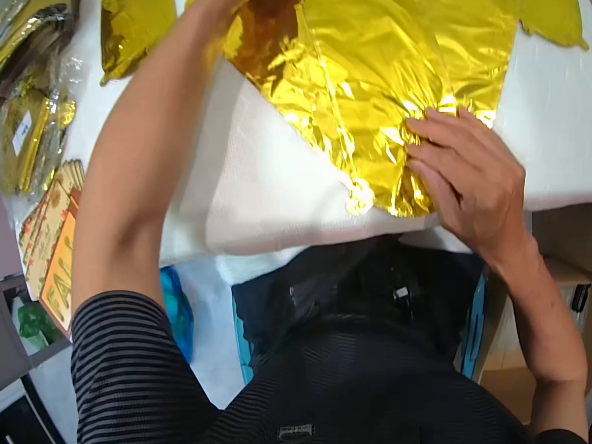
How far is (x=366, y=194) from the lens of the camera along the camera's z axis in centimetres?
26.9

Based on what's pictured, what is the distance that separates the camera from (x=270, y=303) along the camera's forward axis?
46.7 centimetres

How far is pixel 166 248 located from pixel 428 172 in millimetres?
272

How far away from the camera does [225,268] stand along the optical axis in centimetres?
50.8

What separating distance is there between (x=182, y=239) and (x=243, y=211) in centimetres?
7.6

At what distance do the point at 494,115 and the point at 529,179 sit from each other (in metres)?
0.076

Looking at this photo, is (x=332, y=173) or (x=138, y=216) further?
(x=332, y=173)

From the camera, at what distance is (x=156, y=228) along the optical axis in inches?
8.62

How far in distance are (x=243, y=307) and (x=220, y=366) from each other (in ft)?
2.017

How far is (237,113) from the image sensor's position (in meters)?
0.285

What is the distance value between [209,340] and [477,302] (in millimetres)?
857

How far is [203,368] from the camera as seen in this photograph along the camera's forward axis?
992 millimetres

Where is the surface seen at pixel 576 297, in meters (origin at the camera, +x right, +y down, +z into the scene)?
(0.864, 0.191, 0.610)

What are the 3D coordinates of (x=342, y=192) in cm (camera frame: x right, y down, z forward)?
(4.2, -2.7, 27.4)

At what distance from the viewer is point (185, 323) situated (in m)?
0.948

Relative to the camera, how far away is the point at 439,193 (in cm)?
24.2

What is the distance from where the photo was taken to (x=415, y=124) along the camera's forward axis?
25.2 cm

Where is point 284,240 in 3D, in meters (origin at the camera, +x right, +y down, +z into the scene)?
(-0.011, 0.018, 0.298)

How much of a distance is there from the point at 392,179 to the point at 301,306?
254 millimetres
